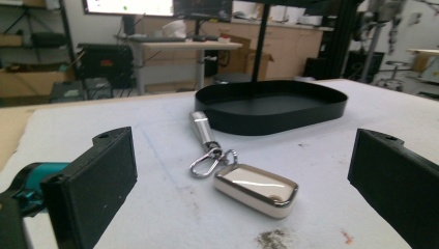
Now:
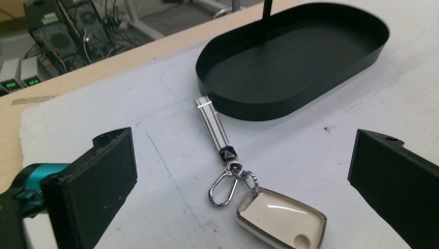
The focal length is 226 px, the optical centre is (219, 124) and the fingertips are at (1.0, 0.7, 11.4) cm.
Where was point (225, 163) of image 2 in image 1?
[209, 150]
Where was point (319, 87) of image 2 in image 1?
[294, 117]
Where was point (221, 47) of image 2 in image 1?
[217, 95]
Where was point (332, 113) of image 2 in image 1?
[306, 138]
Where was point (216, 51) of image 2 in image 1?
[213, 97]
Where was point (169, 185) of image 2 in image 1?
[154, 161]
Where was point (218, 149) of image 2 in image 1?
[204, 143]
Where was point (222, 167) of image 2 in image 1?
[205, 155]
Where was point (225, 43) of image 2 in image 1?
[220, 93]
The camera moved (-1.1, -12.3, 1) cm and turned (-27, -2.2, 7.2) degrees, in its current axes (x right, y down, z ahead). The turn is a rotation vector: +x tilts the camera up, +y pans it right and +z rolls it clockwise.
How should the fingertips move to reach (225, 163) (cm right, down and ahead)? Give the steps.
In image 1: (209, 150)
Lens distortion: small
Without the rotation = (209, 150) rotated by (27, 2.2, -7.2) degrees = (214, 41)
Shift in y = 41 − 163 = -122 px
Pixels from centre = 41 − 124 = -83 px
Depth = (focal length × move down − pixels from centre × move ahead) ÷ shift = (226 × (-12.3) − (-83) × 1) ÷ (-122) = (-2779.8 − (-83)) ÷ (-122) = -2696.8 ÷ (-122) = 22.1 cm
Right of the camera = (x − centre x) × depth ÷ focal length = (225 − 219) × 22.1 ÷ 226 = 0.6 cm
Down from the camera = (y − centre y) × depth ÷ focal length = (163 − 124) × 22.1 ÷ 226 = 3.8 cm
Offset = (right, down, depth) − fingertips = (0.6, 3.8, 22.1) − (1.0, 0.7, 11.4) = (-0.4, 3.1, 10.7) cm
Would closing now pinch that exact spot? no
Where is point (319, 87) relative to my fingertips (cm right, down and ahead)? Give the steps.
In image 1: (294, 117)
Lens distortion: small
Without the rotation = (294, 117) rotated by (27, 2.2, -7.2) degrees = (307, -13)
Shift in y = -13 − 87 = -100 px
Pixels from centre = -13 − 124 = -137 px
Depth = (focal length × move down − pixels from centre × move ahead) ÷ shift = (226 × (-12.3) − (-137) × 1) ÷ (-100) = (-2779.8 − (-137)) ÷ (-100) = -2642.8 ÷ (-100) = 26.4 cm
Right of the camera = (x − centre x) × depth ÷ focal length = (319 − 219) × 26.4 ÷ 226 = 11.7 cm
Down from the camera = (y − centre y) × depth ÷ focal length = (87 − 124) × 26.4 ÷ 226 = -4.3 cm
Offset = (right, down, depth) − fingertips = (11.7, -4.3, 26.4) − (1.0, 0.7, 11.4) = (10.7, -5.0, 15.0) cm
Would closing now pinch that exact spot? no
